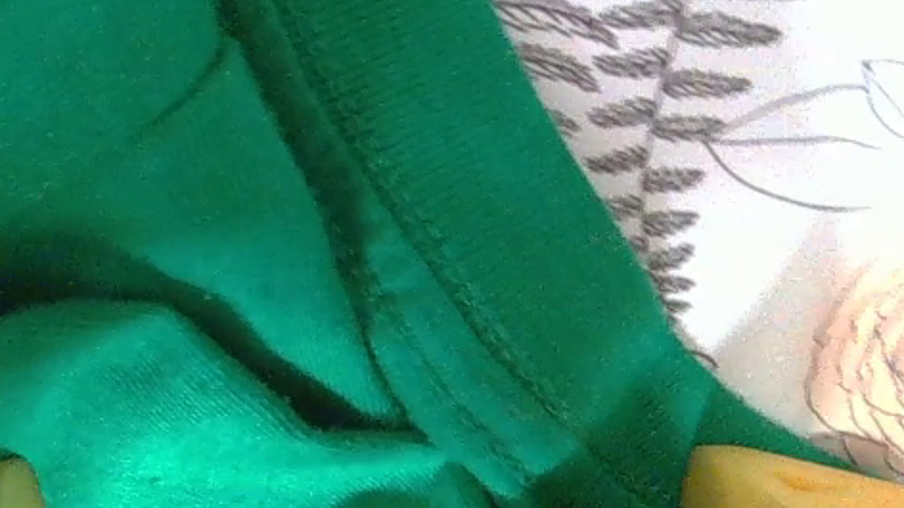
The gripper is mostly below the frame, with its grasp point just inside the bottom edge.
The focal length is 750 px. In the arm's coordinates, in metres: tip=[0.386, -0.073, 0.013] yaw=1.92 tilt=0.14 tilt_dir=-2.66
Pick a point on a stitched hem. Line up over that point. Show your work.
Stitched hem: at (498, 298)
Spot straight below the gripper: (359, 486)
Offset right in the image ≈ 0.015 m
Offset up in the image ≈ 0.029 m
Image right, in the arm's axes = (cos(yaw), sin(yaw)) = (cos(1.92), sin(1.92)) = (-0.342, 0.940)
Image up, in the arm's axes = (-sin(yaw), cos(yaw)) = (-0.940, -0.342)
Move = offset right × image right + offset up × image up = 0.015 × (-0.342, 0.940) + 0.029 × (-0.940, -0.342) = (-0.032, 0.004) m
Goal = tip + move = (0.386, -0.073) + (-0.032, 0.004) = (0.354, -0.069) m
Distance to move = √((-0.032)² + 0.004²) = 0.032 m
Lined up before the move (within 0.02 m)? 0.032 ≥ 0.02, so no
